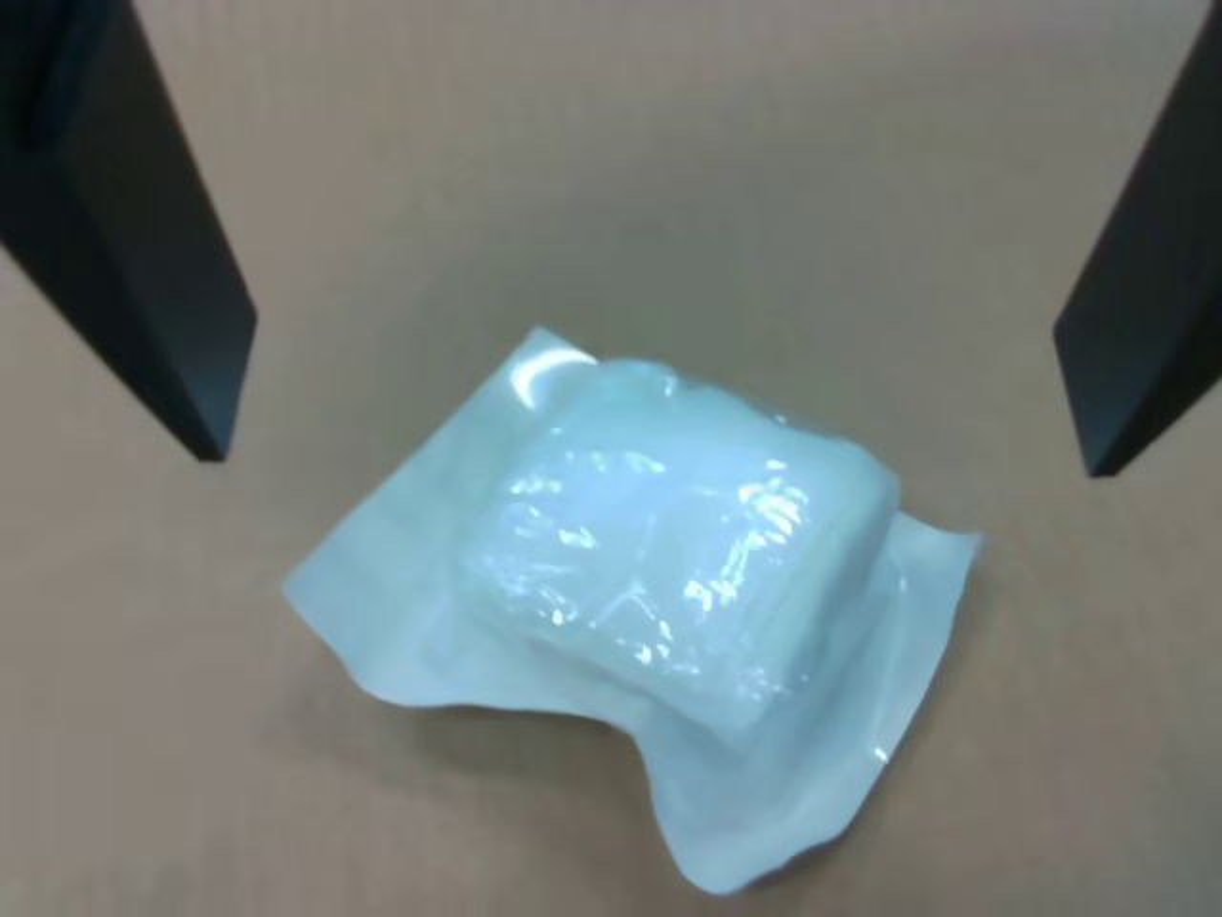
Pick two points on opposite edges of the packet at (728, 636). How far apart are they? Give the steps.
Actual span: about 8.4 cm
Edge pixels: (415, 452), (902, 739)
Span in pixels = sqrt((902 - 415)^2 + (739 - 452)^2) = 565 px
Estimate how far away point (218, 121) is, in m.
0.246
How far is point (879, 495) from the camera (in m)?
0.160
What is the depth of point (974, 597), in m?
0.186
